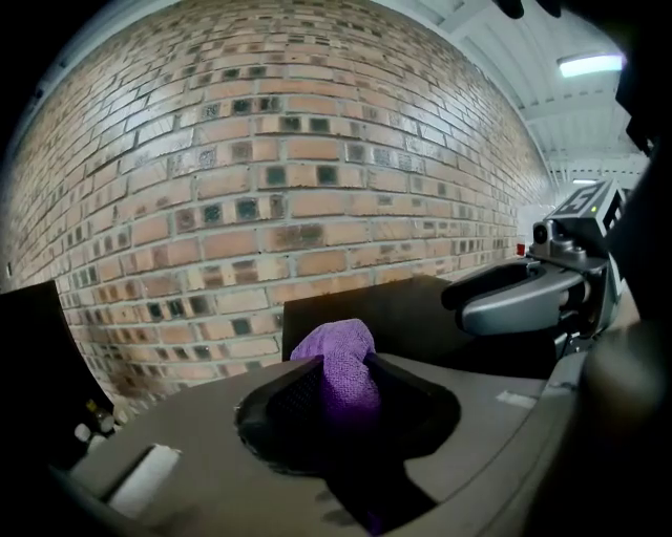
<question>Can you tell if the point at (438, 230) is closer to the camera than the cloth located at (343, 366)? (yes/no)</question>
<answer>No</answer>
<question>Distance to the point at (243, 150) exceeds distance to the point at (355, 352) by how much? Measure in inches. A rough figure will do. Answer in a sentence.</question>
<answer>With the point at (355, 352) set to zero depth, the point at (243, 150) sits at 6 inches.</answer>
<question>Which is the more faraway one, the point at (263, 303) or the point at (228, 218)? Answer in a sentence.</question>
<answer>Measured from the camera, the farther of the point at (263, 303) and the point at (228, 218) is the point at (263, 303).</answer>
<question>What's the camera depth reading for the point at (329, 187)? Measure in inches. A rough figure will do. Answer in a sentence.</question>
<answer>Looking through the camera, the point at (329, 187) is about 12 inches away.</answer>
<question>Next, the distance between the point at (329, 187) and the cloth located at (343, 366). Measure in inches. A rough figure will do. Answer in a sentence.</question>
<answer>From the point at (329, 187) to the cloth located at (343, 366) it is 13 inches.</answer>
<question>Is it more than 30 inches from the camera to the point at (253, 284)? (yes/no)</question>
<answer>No</answer>
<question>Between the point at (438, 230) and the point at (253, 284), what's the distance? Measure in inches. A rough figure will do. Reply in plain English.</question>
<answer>Straight-line distance, the point at (438, 230) to the point at (253, 284): 21 inches.</answer>
